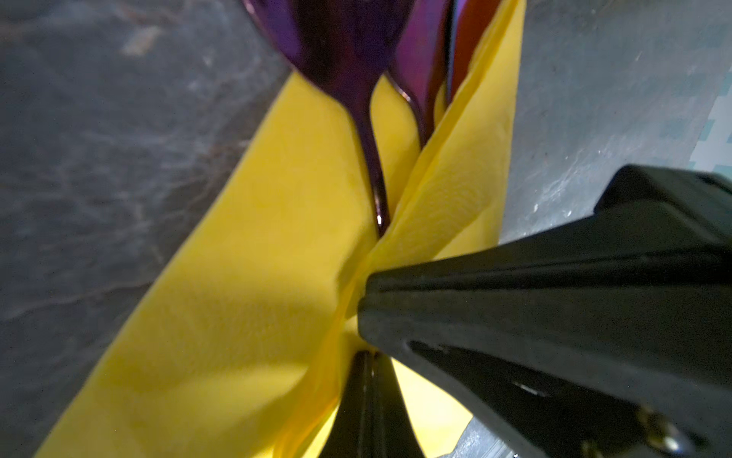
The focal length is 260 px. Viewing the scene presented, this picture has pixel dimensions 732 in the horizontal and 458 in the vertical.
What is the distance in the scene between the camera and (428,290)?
2.75 inches

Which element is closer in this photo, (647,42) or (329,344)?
(329,344)

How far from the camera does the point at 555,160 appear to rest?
0.444 ft

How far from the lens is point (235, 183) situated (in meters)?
0.054

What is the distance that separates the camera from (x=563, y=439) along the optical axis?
2.65 inches

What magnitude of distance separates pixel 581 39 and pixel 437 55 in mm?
93

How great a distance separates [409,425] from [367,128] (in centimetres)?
7.0

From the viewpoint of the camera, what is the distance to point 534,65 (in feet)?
0.329

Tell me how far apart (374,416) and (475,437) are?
202mm

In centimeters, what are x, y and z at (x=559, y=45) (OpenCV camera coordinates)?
(7.8, -6.8, 10.5)

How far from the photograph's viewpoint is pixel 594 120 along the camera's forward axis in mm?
148

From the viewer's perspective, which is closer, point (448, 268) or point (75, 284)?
point (75, 284)

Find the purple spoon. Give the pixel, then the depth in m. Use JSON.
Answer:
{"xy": [336, 39], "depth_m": 0.055}

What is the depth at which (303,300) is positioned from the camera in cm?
7.0

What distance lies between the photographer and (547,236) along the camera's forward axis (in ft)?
0.215

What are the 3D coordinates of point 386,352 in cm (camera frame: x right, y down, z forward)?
(0.5, 3.6, 7.6)

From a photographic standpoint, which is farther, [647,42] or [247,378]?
[647,42]

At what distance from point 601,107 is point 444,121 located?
0.453 ft
